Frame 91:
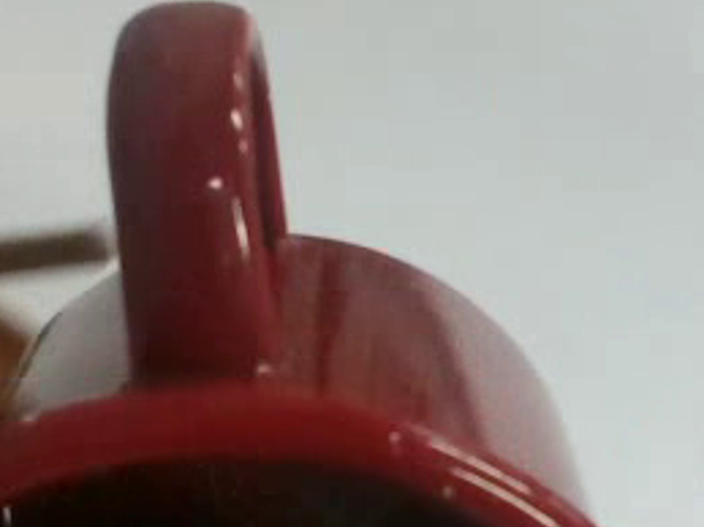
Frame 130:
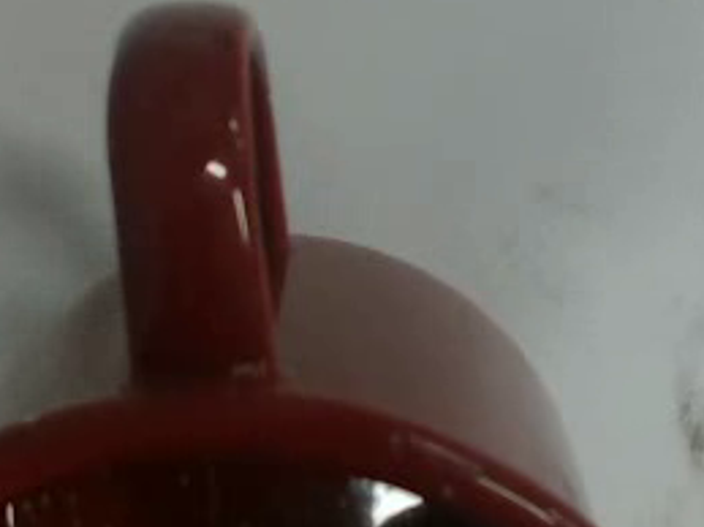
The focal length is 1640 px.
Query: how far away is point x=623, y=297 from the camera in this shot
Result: From the viewpoint of this photo, point x=623, y=297 is 0.271 m away.
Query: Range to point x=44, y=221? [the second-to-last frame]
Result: Point x=44, y=221 sits 0.548 m from the camera.
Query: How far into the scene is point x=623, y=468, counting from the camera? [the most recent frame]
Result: From where the picture was taken, point x=623, y=468 is about 0.274 m away.
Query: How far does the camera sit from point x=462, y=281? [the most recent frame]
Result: Measured from the camera, point x=462, y=281 is 0.272 m away.
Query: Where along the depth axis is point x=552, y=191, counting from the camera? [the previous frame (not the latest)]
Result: The camera is separated from point x=552, y=191 by 0.596 m.
